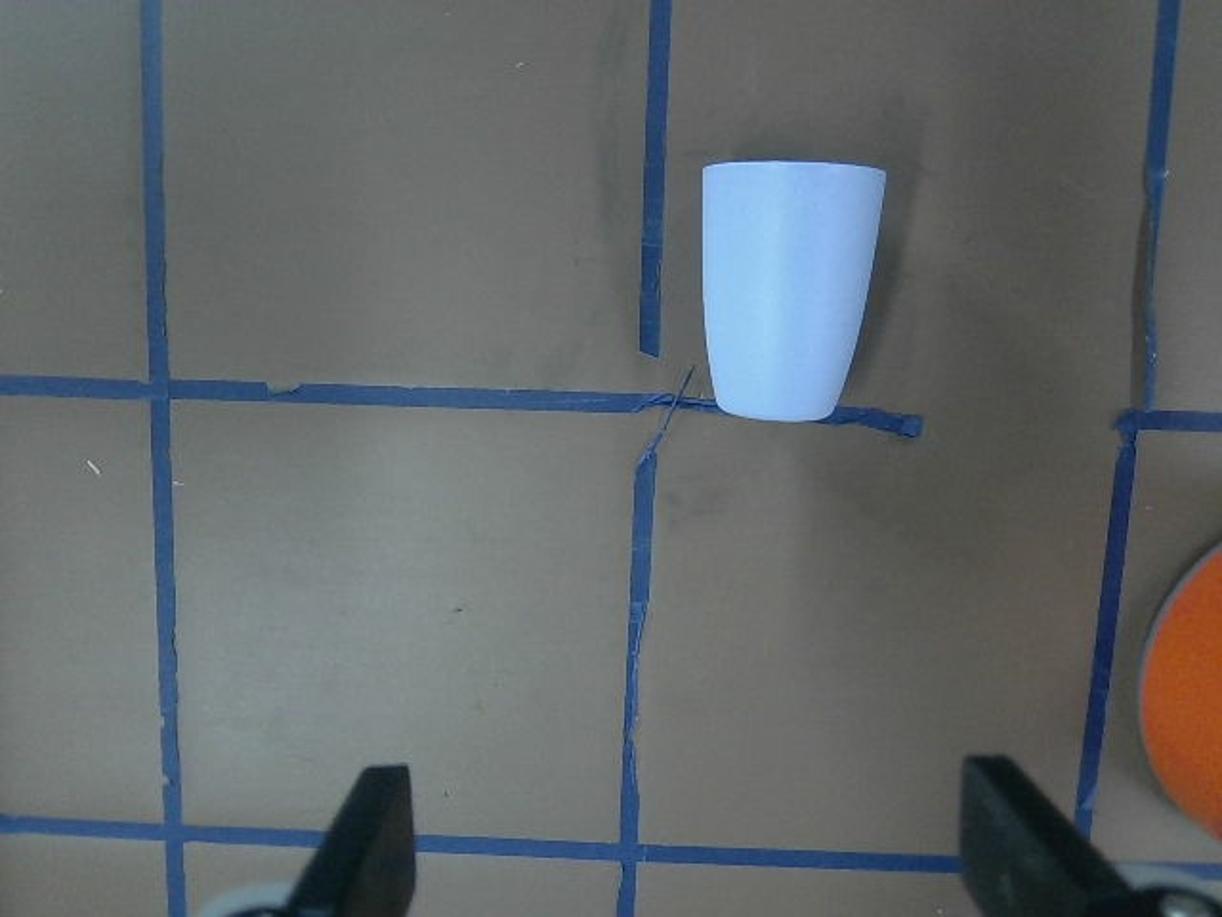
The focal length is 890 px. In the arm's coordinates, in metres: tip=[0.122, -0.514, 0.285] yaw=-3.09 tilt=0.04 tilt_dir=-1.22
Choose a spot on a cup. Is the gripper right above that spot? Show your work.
Cup: at (791, 228)
Where the gripper would land: (651, 539)
Error right in the image ≈ 0.057 m
Error up in the image ≈ 0.138 m
Image right, in the arm's axes = (cos(yaw), sin(yaw)) = (cos(-3.09), sin(-3.09)) = (-0.999, -0.052)
Image up, in the arm's axes = (-sin(yaw), cos(yaw)) = (0.052, -0.999)
Move = error right × image right + error up × image up = 0.057 × (-0.999, -0.052) + 0.138 × (0.052, -0.999) = (-0.050, -0.141) m
Target = tip + move = (0.122, -0.514) + (-0.050, -0.141) = (0.072, -0.655) m
Distance to move = √((-0.050)² + (-0.141)²) = 0.150 m
Lined up (within 0.02 m)? 0.150 ≥ 0.02, so no
